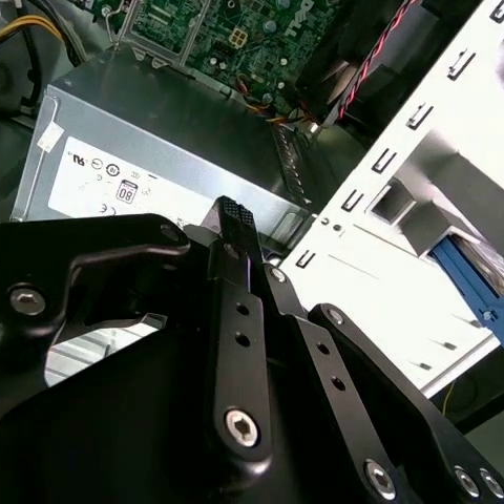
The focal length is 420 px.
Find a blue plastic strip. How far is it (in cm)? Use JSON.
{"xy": [495, 310], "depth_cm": 27.8}
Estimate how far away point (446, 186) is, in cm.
34.2
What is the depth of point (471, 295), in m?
0.30
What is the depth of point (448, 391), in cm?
168.6
